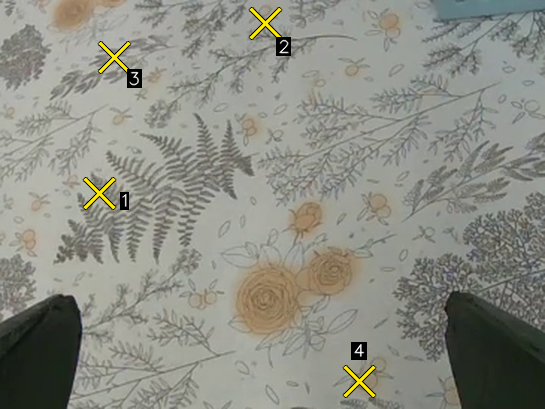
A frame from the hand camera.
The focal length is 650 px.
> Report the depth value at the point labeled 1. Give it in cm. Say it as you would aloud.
Forty-six centimetres.
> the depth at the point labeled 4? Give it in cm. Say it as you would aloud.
Thirty-six centimetres.
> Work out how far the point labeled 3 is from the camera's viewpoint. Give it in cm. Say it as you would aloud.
Fifty-one centimetres.
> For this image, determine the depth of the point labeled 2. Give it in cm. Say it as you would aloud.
Forty-seven centimetres.
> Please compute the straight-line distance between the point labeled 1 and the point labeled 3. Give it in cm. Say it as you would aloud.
Twelve centimetres.
